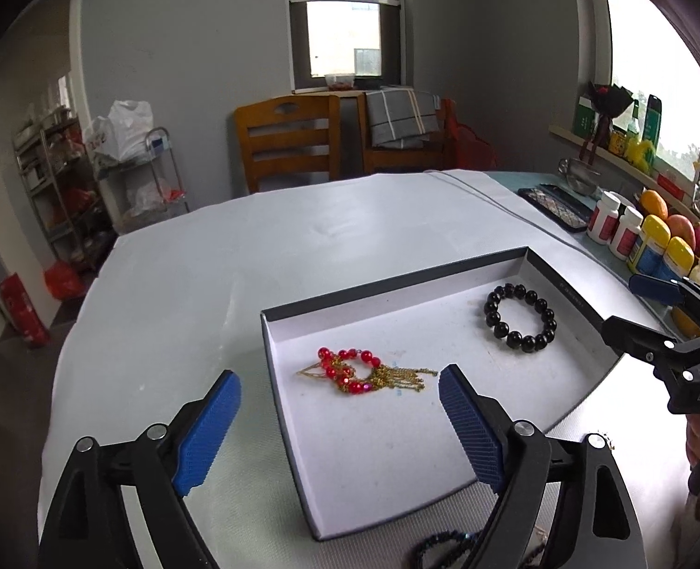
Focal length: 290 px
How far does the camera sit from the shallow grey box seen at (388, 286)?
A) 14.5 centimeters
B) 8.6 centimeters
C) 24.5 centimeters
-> C)
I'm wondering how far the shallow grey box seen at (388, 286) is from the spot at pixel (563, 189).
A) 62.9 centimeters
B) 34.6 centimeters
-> A)
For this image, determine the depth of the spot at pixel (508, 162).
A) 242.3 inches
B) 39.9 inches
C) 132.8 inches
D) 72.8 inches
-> B)
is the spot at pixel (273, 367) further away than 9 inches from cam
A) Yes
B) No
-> B)
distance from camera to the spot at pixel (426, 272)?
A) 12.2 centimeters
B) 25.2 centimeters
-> B)
